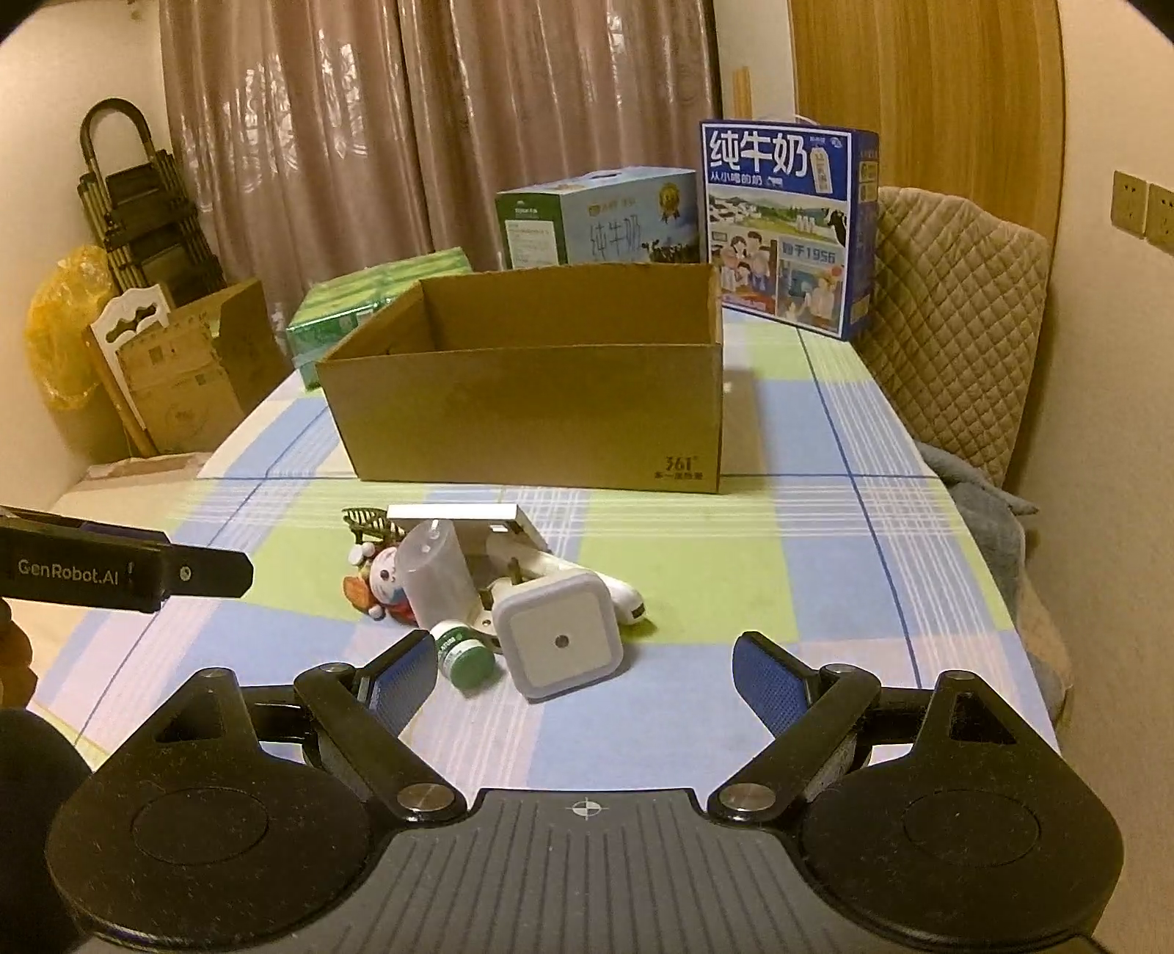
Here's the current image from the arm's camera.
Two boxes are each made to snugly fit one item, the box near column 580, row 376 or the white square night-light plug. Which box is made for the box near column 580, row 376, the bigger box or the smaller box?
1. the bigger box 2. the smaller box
1
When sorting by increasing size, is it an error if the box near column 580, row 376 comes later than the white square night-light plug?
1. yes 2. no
2
